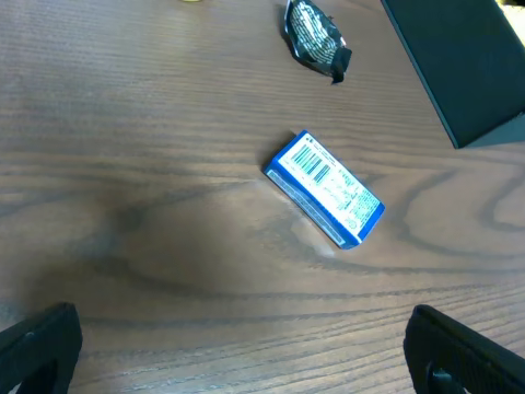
Measured side to side, is the small blue box seen at 304,170 larger than 20mm? Return a boolean.
true
how long the small blue box seen at 304,170 in real life
[millimetres]
75mm
